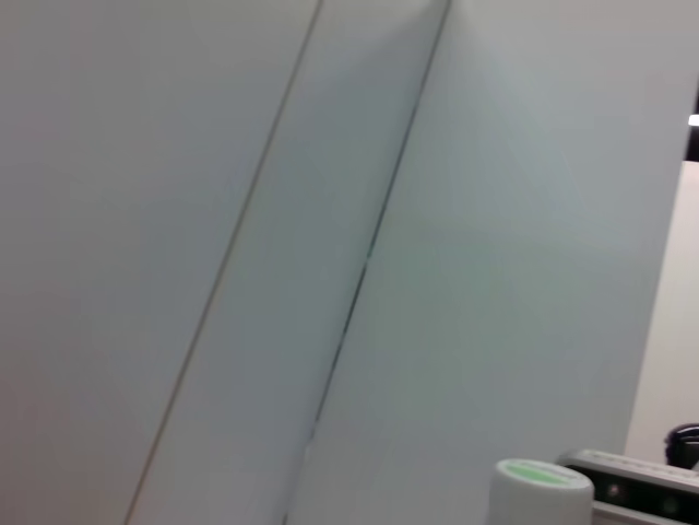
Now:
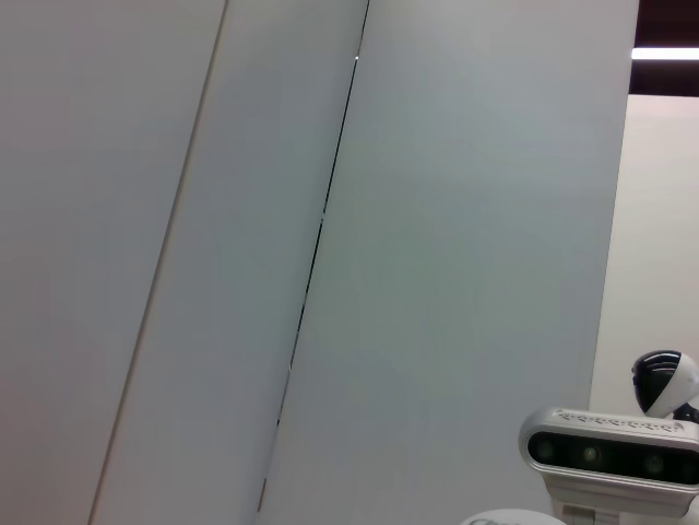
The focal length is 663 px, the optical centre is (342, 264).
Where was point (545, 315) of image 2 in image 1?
[581, 380]
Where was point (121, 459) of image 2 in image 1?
[156, 480]
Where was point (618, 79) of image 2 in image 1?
[672, 152]
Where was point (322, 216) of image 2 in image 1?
[366, 260]
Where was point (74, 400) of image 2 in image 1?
[121, 419]
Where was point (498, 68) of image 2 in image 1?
[552, 131]
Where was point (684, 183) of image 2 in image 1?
out of view
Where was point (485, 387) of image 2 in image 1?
[515, 446]
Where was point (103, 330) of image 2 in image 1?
[154, 355]
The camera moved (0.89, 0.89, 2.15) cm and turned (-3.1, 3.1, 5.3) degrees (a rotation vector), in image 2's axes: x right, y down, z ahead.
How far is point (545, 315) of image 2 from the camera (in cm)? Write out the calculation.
Match in image 1: (581, 380)
Lens distortion: small
Without the rotation = (581, 380) rotated by (3.1, -3.1, -5.3) degrees = (547, 321)
Parallax in y = 321 - 315 = 6 px, too small to triangulate
Depth by eye ≈ 85.3 cm
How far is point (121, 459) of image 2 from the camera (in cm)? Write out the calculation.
Match in image 1: (156, 480)
Lens distortion: small
Without the rotation = (156, 480) rotated by (3.1, -3.1, -5.3) degrees = (139, 462)
Parallax in x = 139 - 121 = 18 px
Pixels from centre = 139 - 342 = -203 px
Depth = (focal length · move right - pixels from centre · move ahead) / parallax = (663 · 0.89 - (-203) · 2.15) / 18 = (590.07 - (-436.45)) / 18 = 1026.52 / 18 = 57.0 cm
